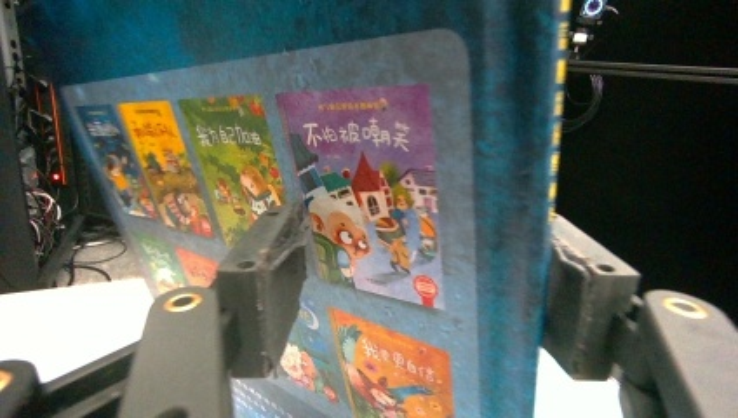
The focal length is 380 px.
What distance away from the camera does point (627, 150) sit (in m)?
1.334

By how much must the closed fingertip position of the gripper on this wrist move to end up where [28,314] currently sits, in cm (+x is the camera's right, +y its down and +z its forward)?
(-35.6, 9.8, 26.8)

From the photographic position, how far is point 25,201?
117.1 centimetres

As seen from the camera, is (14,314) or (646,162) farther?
(646,162)

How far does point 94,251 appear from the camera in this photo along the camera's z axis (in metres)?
1.657

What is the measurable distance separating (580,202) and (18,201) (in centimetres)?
193.9

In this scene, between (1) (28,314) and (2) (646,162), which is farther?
(2) (646,162)

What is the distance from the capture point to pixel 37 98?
4.882 ft

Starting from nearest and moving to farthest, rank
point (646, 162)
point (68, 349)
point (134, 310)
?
point (68, 349), point (134, 310), point (646, 162)

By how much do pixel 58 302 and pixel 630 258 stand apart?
5.100ft

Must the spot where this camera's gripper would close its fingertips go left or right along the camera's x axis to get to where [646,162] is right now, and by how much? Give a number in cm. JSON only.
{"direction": "right", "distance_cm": 93.5}

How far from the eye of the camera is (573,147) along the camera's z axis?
1502 millimetres

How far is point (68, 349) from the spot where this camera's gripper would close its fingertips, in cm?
38.4

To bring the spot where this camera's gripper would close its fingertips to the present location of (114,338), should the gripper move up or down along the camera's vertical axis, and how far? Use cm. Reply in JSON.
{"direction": "down", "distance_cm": 11.7}

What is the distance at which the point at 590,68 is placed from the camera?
1.416m

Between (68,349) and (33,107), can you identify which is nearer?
(68,349)

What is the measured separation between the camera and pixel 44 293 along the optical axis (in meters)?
0.421

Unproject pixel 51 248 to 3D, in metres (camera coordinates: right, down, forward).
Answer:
(-1.191, 0.143, 1.401)

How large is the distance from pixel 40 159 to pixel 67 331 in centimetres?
161.6

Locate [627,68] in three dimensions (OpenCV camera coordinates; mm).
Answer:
(898, -493, 1308)

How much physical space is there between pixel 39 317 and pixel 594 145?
64.07 inches

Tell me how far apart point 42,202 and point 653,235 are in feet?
7.252

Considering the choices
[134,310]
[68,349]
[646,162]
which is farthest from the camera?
[646,162]

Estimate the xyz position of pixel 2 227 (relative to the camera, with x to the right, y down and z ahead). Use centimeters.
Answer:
(-113.4, 5.3, 116.0)

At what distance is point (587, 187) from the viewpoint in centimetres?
145.3

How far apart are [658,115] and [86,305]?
62.11 inches

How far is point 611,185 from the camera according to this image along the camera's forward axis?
138.0 centimetres
